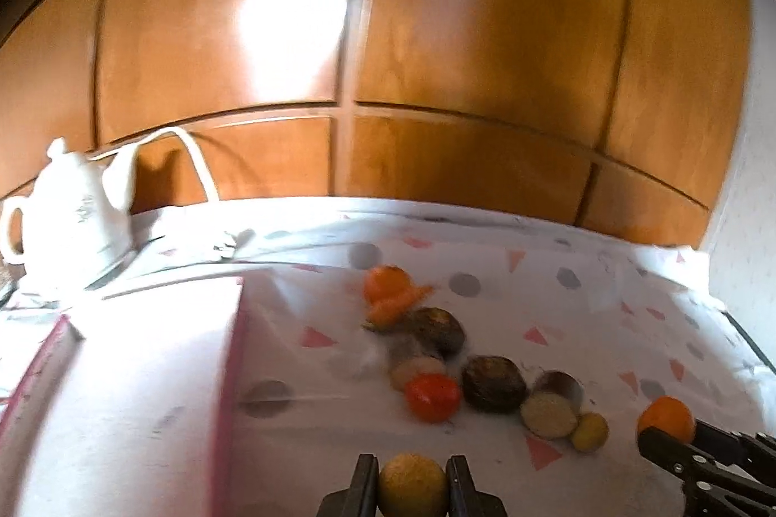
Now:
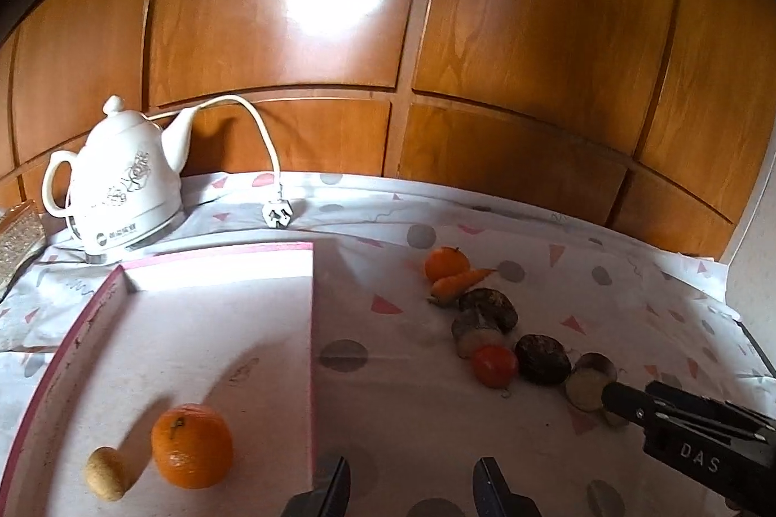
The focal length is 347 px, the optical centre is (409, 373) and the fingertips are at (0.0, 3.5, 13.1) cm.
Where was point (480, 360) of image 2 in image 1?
[416, 393]
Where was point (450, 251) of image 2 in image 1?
[389, 270]
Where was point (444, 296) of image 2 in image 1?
[381, 321]
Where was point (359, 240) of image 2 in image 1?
[296, 267]
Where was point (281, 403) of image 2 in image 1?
[200, 457]
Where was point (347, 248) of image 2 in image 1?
[282, 278]
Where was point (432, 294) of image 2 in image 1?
[369, 320]
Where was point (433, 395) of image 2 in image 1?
[361, 438]
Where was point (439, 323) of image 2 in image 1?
[376, 353]
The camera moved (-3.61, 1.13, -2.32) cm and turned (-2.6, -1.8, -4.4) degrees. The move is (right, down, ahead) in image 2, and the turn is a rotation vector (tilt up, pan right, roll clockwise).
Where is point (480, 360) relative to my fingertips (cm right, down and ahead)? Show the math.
Same point in image 1: (416, 393)
Lens distortion: small
With the camera's turn undone = (416, 393) rotated by (2.6, 1.8, 4.4) degrees = (426, 378)
Shift in x = 426 - 480 = -54 px
Pixels from centre = 426 - 409 = 17 px
Depth = (focal length * move right - pixels from centre * move ahead) / shift = (347 * (-3.61) - 17 * (-2.32)) / (-54) = (-1252.67 - (-39.44)) / (-54) = -1213.23 / (-54) = 22.5 cm
Right of the camera = (x - centre x) * depth / focal length = (480 - 409) * 22.5 / 347 = 4.6 cm
Down from the camera = (y - centre y) * depth / focal length = (360 - 373) * 22.5 / 347 = -0.8 cm
Offset = (right, down, depth) - fingertips = (4.6, -0.8, 22.5) - (0.0, 3.5, 13.1) = (4.6, -4.3, 9.4) cm
Between the fingers? no
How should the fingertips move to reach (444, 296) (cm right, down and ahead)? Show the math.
Same point in image 1: (381, 321)
Lens distortion: small
With the camera's turn undone = (381, 321) rotated by (2.6, 1.8, 4.4) degrees = (396, 303)
Shift in x = 396 - 444 = -48 px
Pixels from centre = 396 - 409 = -13 px
Depth = (focal length * move right - pixels from centre * move ahead) / shift = (347 * (-3.61) - (-13) * (-2.32)) / (-48) = (-1252.67 - 30.16) / (-48) = -1282.83 / (-48) = 26.7 cm
Right of the camera = (x - centre x) * depth / focal length = (444 - 409) * 26.7 / 347 = 2.7 cm
Down from the camera = (y - centre y) * depth / focal length = (296 - 373) * 26.7 / 347 = -5.9 cm
Offset = (right, down, depth) - fingertips = (2.7, -5.9, 26.7) - (0.0, 3.5, 13.1) = (2.7, -9.4, 13.6) cm
Between the fingers? no
